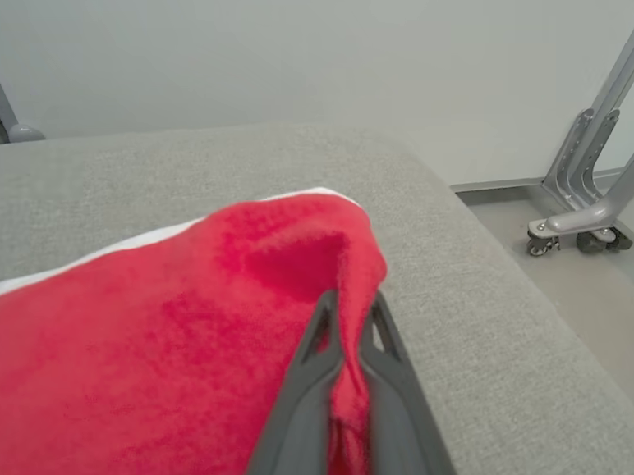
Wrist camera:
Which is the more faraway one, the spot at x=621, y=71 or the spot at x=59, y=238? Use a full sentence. Of the spot at x=621, y=71 and the spot at x=59, y=238, the more distant from the viewpoint is the spot at x=621, y=71.
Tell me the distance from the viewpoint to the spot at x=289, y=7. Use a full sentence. The depth of the spot at x=289, y=7 is 540 mm.
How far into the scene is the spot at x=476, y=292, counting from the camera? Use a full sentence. The distance between the lens and the spot at x=476, y=292 is 229 mm.
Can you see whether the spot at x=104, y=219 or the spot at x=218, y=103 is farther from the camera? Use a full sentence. Measured from the camera, the farther of the spot at x=104, y=219 and the spot at x=218, y=103 is the spot at x=218, y=103.
